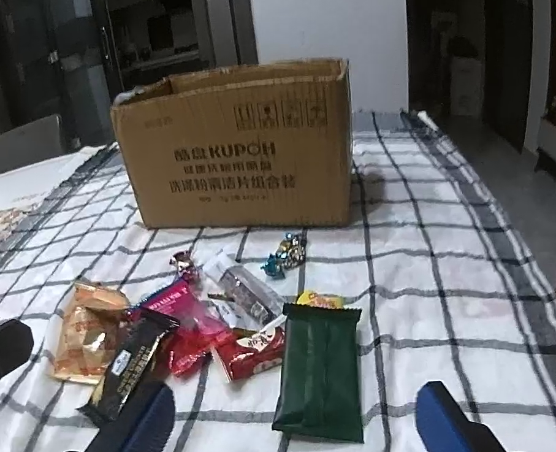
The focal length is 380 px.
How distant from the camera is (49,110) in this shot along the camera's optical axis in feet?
5.68

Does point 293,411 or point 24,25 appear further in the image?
point 24,25

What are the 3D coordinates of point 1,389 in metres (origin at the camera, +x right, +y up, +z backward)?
(-0.238, -0.126, -0.234)

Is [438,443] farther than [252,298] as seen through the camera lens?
No

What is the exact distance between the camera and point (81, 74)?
1.61 metres

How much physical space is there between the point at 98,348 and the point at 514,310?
1.034ft

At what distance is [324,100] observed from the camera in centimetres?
30.5

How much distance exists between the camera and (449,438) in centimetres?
8.1

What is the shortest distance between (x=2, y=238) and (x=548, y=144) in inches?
102.57

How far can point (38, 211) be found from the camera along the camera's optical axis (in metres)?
0.56

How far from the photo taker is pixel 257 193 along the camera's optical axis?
0.37 m

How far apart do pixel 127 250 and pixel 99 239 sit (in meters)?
0.07

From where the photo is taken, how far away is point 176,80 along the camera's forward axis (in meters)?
0.46

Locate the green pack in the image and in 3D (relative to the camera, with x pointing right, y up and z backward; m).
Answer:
(323, 373), at (0.027, -0.086, -0.209)

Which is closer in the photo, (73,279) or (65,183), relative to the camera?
(73,279)

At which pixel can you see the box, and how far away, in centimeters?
(241, 145), 34.5 centimeters

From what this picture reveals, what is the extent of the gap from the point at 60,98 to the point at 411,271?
201.5 cm

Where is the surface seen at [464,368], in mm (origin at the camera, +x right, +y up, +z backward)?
(121, -89, -211)

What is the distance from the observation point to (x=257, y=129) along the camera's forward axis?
0.33 metres
